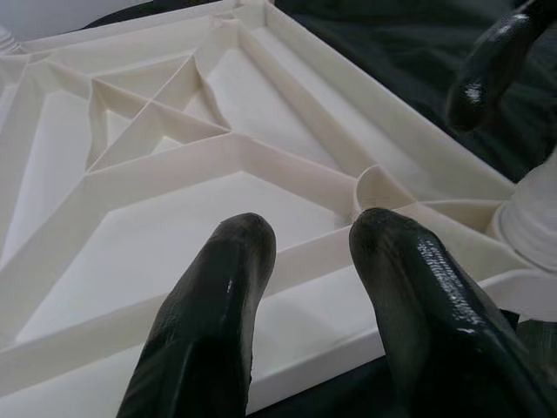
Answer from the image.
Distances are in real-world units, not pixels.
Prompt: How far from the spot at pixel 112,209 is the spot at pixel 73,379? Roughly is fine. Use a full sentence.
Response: The straight-line distance between the spot at pixel 73,379 and the spot at pixel 112,209 is 8 cm.

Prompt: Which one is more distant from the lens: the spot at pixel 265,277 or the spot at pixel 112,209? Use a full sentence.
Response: Between the spot at pixel 265,277 and the spot at pixel 112,209, the one lying at greater depth is the spot at pixel 112,209.

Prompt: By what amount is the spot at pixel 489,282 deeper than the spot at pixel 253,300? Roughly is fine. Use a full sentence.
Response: The depth gap between the spot at pixel 253,300 and the farther spot at pixel 489,282 is 5 cm.

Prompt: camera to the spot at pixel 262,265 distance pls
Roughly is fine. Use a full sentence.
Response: Judging by eye, the spot at pixel 262,265 is 9 cm from the camera.

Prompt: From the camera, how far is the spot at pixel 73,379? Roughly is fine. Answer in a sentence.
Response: The camera's distance to the spot at pixel 73,379 comes out to 13 cm.

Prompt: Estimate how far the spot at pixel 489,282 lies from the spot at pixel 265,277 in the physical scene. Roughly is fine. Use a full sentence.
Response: The 3D distance between the spot at pixel 265,277 and the spot at pixel 489,282 comes to 8 cm.

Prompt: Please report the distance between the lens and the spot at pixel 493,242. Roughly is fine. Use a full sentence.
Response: The distance from the camera to the spot at pixel 493,242 is 13 cm.

